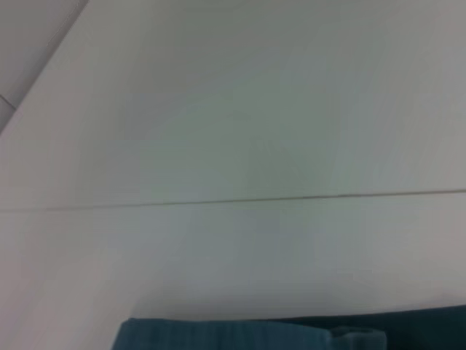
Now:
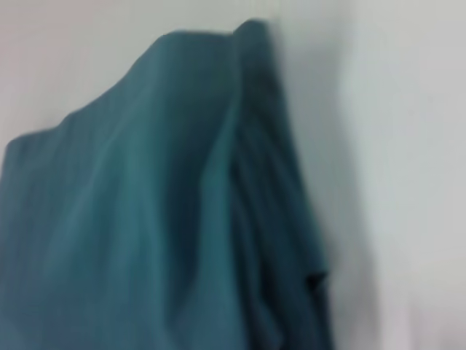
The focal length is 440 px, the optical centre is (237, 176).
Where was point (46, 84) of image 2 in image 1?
[181, 256]
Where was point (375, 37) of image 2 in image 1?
out of view
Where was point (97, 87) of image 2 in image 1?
[248, 283]
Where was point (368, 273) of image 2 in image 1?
out of view
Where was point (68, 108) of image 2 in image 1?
[204, 293]
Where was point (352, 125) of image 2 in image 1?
out of view
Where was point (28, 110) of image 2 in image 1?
[152, 277]
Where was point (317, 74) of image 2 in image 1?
out of view
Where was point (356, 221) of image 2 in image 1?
out of view
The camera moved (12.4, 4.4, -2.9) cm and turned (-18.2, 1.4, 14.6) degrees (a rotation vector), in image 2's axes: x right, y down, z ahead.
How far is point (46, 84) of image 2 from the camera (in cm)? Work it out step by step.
Match in image 1: (181, 256)
Lens distortion: small
With the camera's turn undone = (181, 256) rotated by (18.2, -1.4, -14.6) degrees = (175, 129)
Shift in x = 175 − 46 = 129 px
Pixels from centre = 175 − 237 = -62 px
Depth = (focal length × move right − pixels from centre × move ahead) / shift = (440 × 12.4 − (-62) × (-2.9)) / 129 = (5456 − 179.8) / 129 = 5276.2 / 129 = 40.9 cm
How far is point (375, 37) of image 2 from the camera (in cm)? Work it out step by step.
Match in image 1: out of view, so can't triangulate
Depth by eye ≈ 24.7 cm
